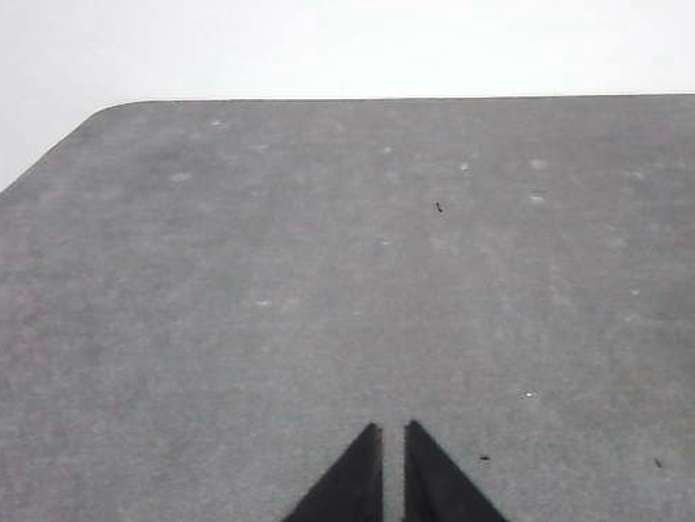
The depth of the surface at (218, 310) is 37.1 cm.
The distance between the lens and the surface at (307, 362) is 32.7 cm.
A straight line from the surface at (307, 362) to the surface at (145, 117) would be 45.4 cm long.
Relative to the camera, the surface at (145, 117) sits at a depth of 68.9 cm.
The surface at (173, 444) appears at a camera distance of 28.3 cm.
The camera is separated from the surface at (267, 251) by 43.0 cm.
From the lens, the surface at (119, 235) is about 45.9 cm away.
